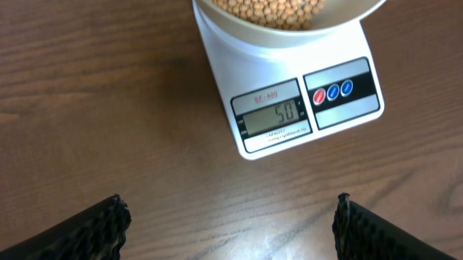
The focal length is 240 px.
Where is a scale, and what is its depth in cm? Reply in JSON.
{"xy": [299, 91], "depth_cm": 22.3}
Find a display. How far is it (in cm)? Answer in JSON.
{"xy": [273, 116], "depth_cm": 22.2}
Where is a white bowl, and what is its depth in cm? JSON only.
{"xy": [264, 35], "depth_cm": 14.9}
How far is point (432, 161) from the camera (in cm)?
24.5
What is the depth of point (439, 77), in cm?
25.1
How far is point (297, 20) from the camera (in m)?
0.20
